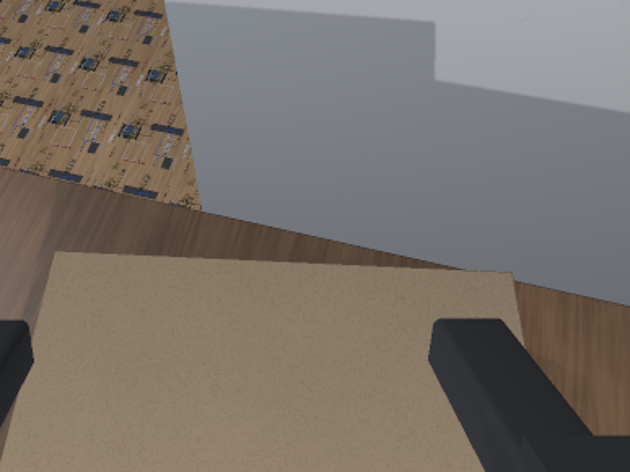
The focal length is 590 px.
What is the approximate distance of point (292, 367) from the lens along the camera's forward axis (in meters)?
0.275

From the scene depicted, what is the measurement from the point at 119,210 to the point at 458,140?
0.537m

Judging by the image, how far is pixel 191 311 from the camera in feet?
0.932

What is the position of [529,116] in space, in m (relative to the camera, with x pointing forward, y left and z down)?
(0.747, -0.253, -0.143)

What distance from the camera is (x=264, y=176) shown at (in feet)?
3.187

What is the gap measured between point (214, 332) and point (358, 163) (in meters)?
0.640

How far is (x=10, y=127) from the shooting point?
141.3cm

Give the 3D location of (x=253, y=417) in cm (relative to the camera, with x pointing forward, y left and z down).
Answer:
(26.3, 2.8, 8.0)

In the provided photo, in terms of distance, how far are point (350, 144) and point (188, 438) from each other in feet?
2.123

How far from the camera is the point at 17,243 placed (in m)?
0.371

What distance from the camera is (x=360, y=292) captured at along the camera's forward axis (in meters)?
0.296

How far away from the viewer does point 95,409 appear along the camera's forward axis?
258mm

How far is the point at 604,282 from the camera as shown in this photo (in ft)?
3.395

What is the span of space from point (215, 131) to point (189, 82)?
4.05 inches
